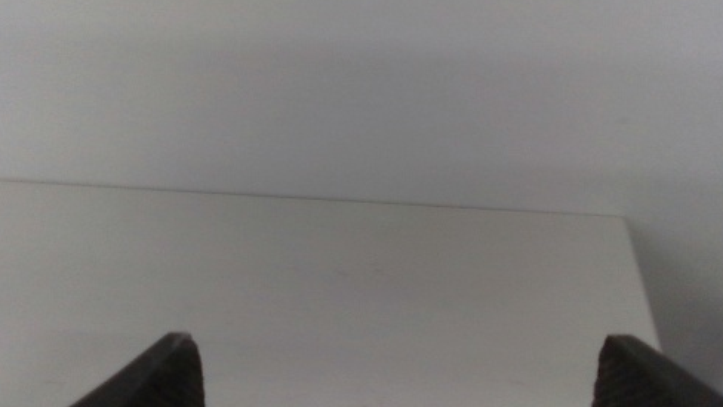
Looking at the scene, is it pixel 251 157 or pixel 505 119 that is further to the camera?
pixel 251 157

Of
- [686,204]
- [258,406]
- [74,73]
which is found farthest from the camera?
[686,204]

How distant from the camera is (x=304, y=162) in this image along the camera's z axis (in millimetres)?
627

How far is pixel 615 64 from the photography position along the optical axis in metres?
0.532

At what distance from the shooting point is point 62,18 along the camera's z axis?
1.804 feet

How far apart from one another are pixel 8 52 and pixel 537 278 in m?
0.497

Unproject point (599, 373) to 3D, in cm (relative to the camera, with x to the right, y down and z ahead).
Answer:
(4.1, 3.0, 11.7)

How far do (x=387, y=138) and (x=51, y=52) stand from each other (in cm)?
29.8

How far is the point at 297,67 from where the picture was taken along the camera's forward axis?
55.9 centimetres

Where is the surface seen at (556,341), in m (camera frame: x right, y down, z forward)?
(0.155, 0.110, 0.537)

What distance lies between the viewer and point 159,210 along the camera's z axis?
64.4cm

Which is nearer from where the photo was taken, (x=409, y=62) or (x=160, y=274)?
(x=409, y=62)

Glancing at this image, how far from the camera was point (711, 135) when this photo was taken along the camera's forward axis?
0.568 metres

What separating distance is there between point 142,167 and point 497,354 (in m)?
0.374

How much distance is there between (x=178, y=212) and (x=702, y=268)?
52.1cm

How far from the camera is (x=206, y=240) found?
0.616m

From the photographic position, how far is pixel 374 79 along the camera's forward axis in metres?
0.559

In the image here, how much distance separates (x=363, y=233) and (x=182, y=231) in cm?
16.9

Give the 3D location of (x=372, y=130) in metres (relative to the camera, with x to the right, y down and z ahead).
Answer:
(0.010, -0.065, 0.595)

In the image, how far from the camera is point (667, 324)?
738mm

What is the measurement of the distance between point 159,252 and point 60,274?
0.278 feet

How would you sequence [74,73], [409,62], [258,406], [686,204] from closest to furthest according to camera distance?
1. [258,406]
2. [409,62]
3. [74,73]
4. [686,204]

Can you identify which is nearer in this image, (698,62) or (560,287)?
(698,62)
